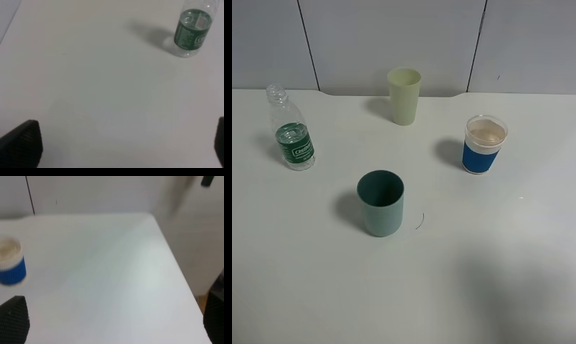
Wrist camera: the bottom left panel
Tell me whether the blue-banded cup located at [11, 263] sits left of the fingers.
yes
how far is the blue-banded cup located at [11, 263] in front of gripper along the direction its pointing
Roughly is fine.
28 centimeters
